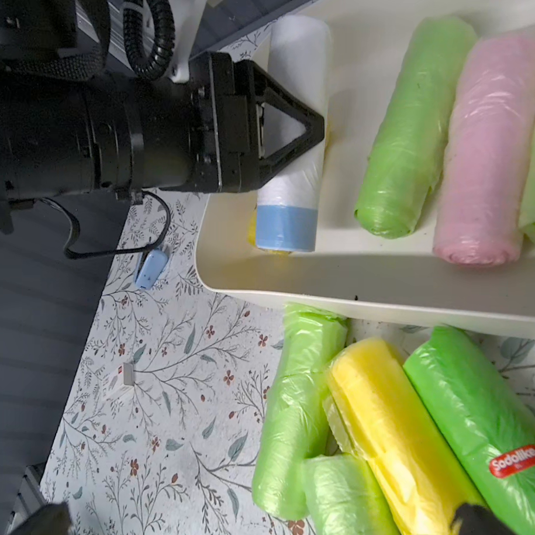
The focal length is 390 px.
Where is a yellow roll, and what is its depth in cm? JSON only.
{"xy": [394, 438], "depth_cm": 23.2}
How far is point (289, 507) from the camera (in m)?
0.273
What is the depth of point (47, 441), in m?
0.703
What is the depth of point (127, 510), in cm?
46.0
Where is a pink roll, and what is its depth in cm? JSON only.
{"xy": [500, 82], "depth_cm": 24.4}
